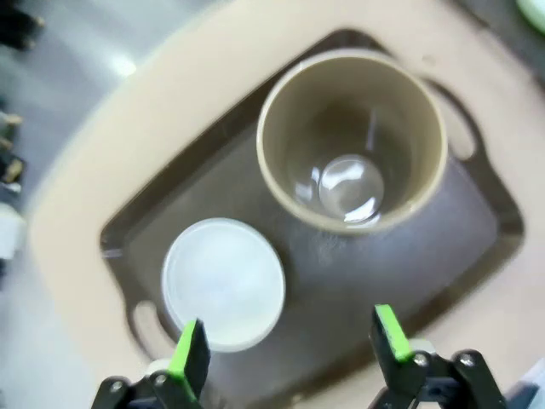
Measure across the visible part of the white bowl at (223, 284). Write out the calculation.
Actual size ≈ 12.3 cm
Edges: (169, 248), (279, 318)
Apparent size = √((279 − 169)² + (318 − 248)²) = 130 px
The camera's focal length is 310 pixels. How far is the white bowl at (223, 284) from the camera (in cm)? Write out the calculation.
Distance from the camera = focal length × actual size / apparent size = 310 × 12.3 / 130 = 29.3 cm
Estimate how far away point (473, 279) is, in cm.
26.1
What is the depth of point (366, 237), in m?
0.276
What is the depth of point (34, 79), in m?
1.423
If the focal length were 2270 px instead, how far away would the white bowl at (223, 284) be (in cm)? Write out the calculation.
Distance from the camera = focal length × actual size / apparent size = 2270 × 12.3 / 130 = 214.8 cm
